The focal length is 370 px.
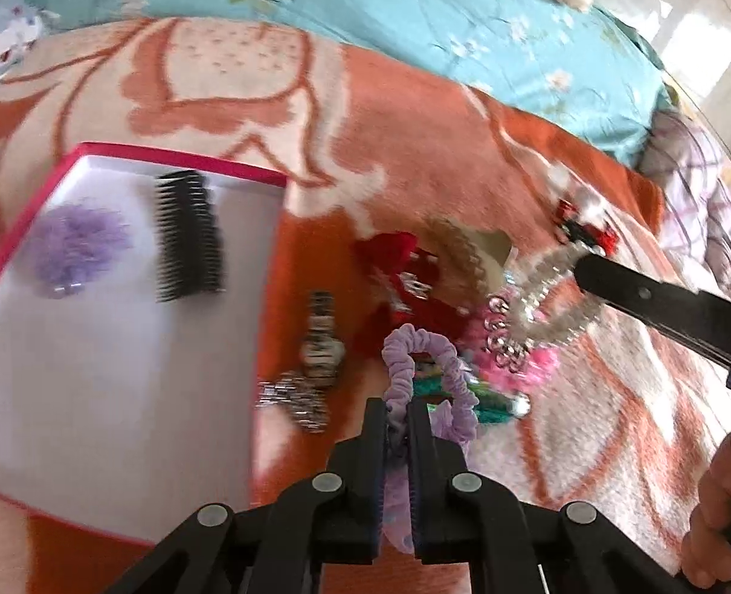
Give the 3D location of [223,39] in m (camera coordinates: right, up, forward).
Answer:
(-0.194, 0.340, 0.381)

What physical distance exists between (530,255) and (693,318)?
0.276 m

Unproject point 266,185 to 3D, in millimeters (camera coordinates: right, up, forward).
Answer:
(-87, 97, 310)

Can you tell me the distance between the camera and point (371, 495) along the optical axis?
0.073 metres

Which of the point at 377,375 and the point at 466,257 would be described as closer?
the point at 377,375

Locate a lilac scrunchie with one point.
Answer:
(406, 365)

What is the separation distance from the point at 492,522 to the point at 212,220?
273 millimetres

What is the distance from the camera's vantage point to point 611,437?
0.236 metres

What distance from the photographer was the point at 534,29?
1.570ft

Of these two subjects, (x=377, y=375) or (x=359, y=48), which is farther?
(x=359, y=48)

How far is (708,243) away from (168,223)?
1.221 m

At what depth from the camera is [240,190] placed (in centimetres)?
30.3

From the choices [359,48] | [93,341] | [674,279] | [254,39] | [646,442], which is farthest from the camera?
[674,279]

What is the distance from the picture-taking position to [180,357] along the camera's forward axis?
0.206m

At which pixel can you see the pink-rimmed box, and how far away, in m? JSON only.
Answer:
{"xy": [183, 156], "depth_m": 0.279}

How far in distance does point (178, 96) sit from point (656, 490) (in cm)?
62.7

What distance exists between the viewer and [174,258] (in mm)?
243

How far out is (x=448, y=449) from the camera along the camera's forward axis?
0.090 meters

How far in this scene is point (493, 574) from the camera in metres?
0.048
